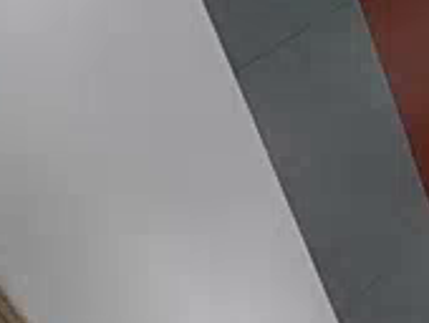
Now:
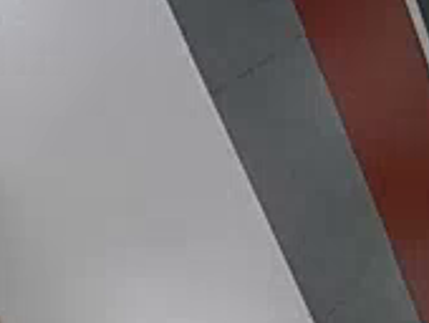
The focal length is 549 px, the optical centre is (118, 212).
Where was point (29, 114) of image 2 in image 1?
[46, 98]
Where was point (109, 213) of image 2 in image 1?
[124, 195]
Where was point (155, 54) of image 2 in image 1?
[178, 35]
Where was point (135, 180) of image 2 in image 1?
[151, 163]
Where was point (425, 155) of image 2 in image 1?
out of view
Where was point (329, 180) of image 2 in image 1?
[373, 153]
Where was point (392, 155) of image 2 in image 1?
out of view
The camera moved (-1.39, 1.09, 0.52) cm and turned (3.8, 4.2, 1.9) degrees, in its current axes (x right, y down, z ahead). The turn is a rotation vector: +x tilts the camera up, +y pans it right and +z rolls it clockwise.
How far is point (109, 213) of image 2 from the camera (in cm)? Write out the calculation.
Same point in image 1: (124, 195)
Lens distortion: small
Without the rotation = (124, 195) rotated by (-3.8, -4.2, -1.9) degrees = (84, 232)
Disparity in x = 84 - 109 = -25 px
Pixels from centre = 84 - 118 = -34 px
Depth = (focal length × move right - pixels from centre × move ahead) / disparity = (549 × (-1.39) - (-34) × 0.52) / (-25) = (-763.11 - (-17.68)) / (-25) = -745.43 / (-25) = 29.8 cm
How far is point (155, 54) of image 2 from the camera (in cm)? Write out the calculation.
Same point in image 1: (178, 35)
Lens distortion: small
Without the rotation = (178, 35) rotated by (-3.8, -4.2, -1.9) degrees = (132, 74)
Disparity in x = 132 - 155 = -23 px
Pixels from centre = 132 - 118 = 14 px
Depth = (focal length × move right - pixels from centre × move ahead) / disparity = (549 × (-1.39) - 14 × 0.52) / (-23) = (-763.11 - 7.28) / (-23) = -770.39 / (-23) = 33.5 cm
